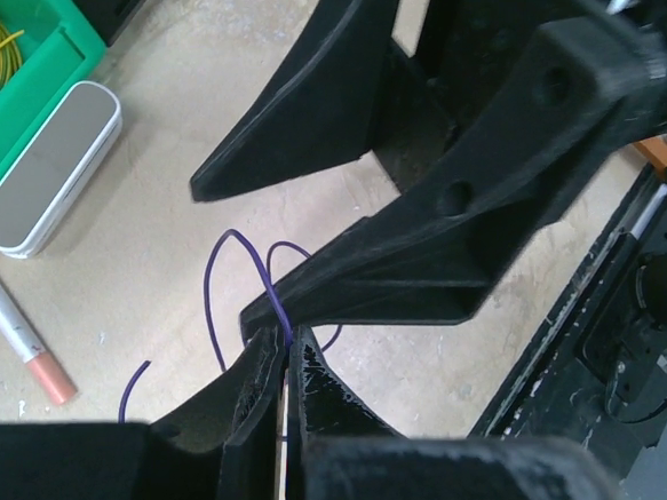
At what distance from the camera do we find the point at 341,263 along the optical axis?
0.458 ft

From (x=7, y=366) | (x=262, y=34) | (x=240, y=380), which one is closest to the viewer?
(x=240, y=380)

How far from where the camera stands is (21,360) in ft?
0.89

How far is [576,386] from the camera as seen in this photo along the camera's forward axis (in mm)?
402

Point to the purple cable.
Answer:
(207, 285)

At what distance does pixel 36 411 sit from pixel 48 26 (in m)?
0.22

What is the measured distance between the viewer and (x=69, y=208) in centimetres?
29.1

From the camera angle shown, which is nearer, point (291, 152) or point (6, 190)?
point (291, 152)

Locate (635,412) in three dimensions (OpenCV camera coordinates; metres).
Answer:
(0.249, 0.134, 0.411)

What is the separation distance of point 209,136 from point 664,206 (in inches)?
16.18

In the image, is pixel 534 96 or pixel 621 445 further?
pixel 621 445

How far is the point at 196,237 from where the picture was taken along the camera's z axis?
316 millimetres

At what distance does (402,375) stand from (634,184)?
0.30 m

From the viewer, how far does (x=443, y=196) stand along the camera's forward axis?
0.13m

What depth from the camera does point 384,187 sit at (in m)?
0.37

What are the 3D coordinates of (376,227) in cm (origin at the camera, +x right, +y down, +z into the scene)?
(1.2, -0.6, 13.5)

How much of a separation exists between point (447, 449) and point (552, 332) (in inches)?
16.45

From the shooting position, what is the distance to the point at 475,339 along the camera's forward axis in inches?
15.06
